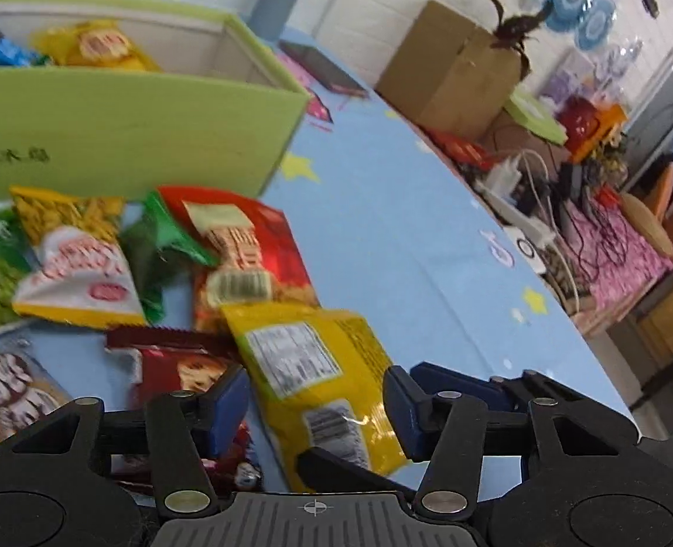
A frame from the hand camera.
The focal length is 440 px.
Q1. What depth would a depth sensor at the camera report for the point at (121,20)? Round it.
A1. 28 cm, roughly.

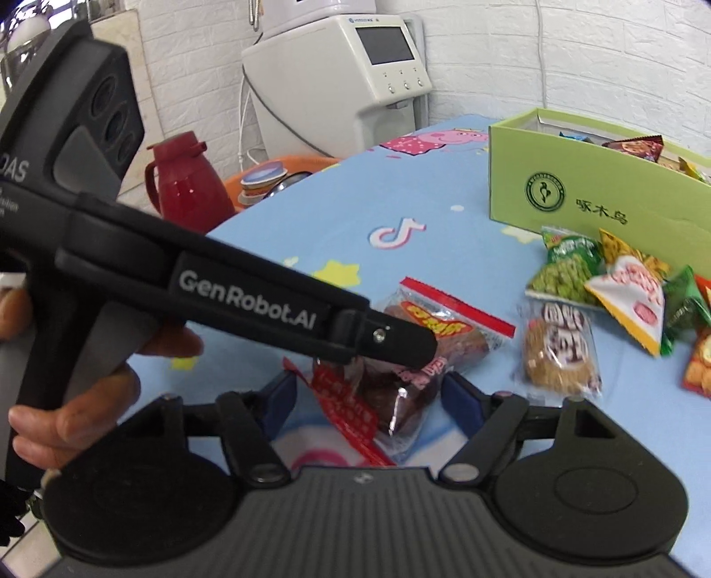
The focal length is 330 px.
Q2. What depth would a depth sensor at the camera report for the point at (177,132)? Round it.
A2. 76 cm, roughly.

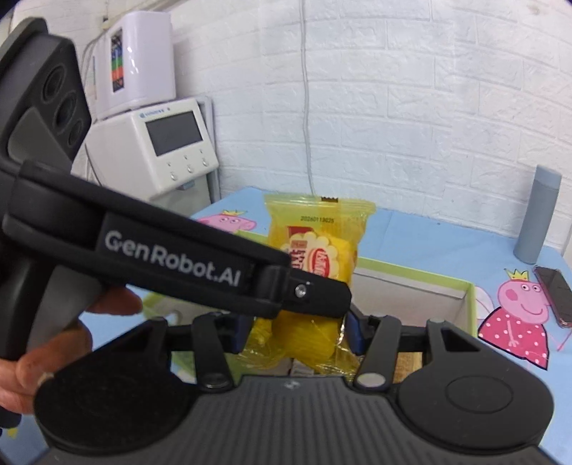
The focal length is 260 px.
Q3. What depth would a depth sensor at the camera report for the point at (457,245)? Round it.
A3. 44 cm, roughly.

